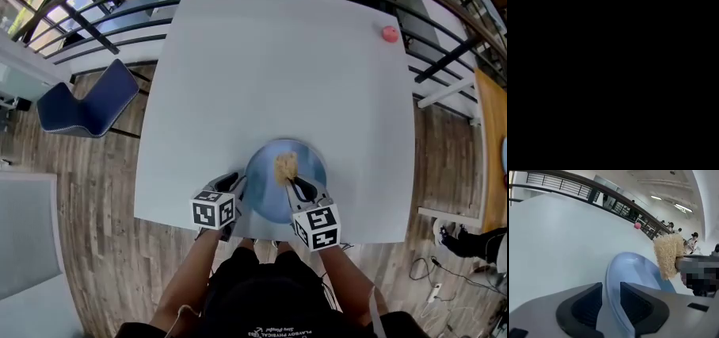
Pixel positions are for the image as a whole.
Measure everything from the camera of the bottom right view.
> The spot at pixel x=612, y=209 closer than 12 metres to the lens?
Yes.
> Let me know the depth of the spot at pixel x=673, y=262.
0.144 metres.
